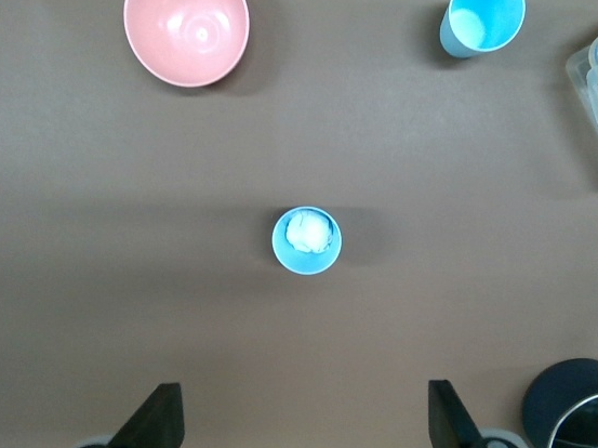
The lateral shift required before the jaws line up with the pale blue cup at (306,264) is 2.0 centimeters left.
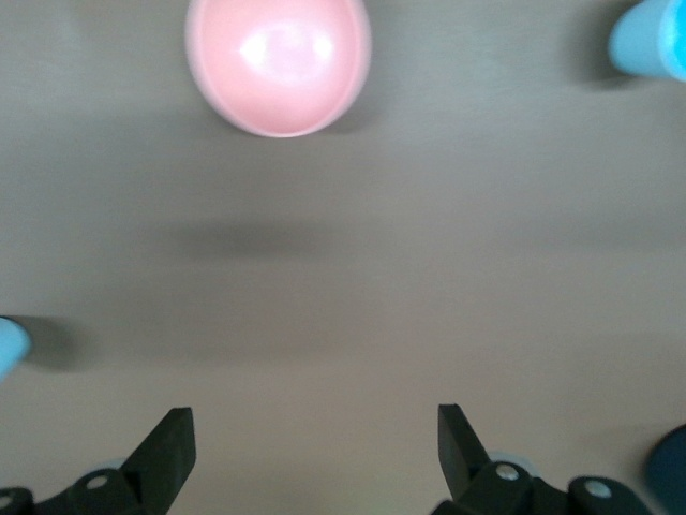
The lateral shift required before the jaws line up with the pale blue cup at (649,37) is 24.6 centimeters right.
